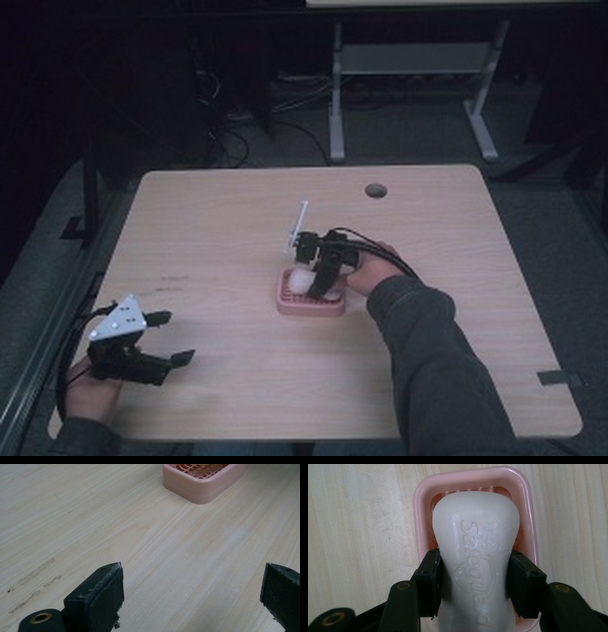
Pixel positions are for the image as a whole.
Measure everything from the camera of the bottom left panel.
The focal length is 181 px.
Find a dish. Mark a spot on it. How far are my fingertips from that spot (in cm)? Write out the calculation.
Where the fingertips would meet: at (193, 571), depth ≈ 11.2 cm
Dish: at (204, 480), depth ≈ 22.9 cm
Ahead = object depth - fingertip depth = 22.9 - 11.2 = 11.7 cm
Right of the fingertips ≈ 2.6 cm
Down from the fingertips ≈ -11.0 cm
Straight-line distance = √(ahead² + right² + down²) = √(11.7² + 2.6² + (-11.0)²) = 16.3 cm
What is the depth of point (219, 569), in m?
0.192
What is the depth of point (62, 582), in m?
0.183
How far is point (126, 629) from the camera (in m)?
0.157
